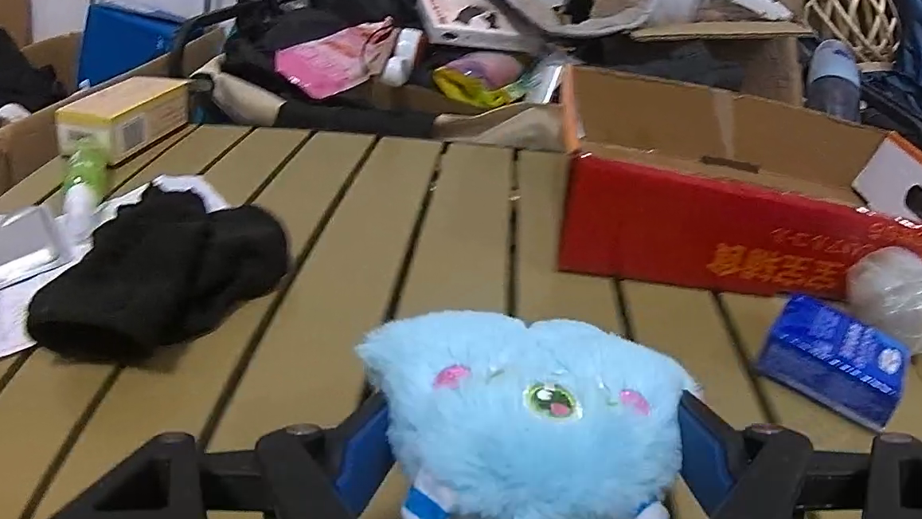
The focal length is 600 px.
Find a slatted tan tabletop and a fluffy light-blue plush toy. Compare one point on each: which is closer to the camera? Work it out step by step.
Slatted tan tabletop: pixel (413, 231), depth ≈ 36.4 cm
Fluffy light-blue plush toy: pixel (533, 431), depth ≈ 12.2 cm
Comparison: 12.2 < 36.4
Answer: fluffy light-blue plush toy
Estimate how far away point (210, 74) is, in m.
0.578
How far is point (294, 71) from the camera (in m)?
0.593
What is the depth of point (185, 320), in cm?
24.2
